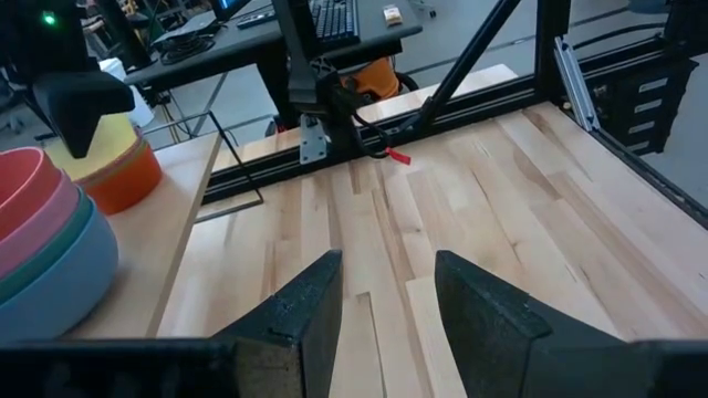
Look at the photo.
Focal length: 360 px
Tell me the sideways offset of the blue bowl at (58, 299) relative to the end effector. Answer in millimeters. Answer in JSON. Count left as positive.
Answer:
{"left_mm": 230}
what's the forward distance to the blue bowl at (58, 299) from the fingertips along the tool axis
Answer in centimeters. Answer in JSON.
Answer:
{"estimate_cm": 12.3}
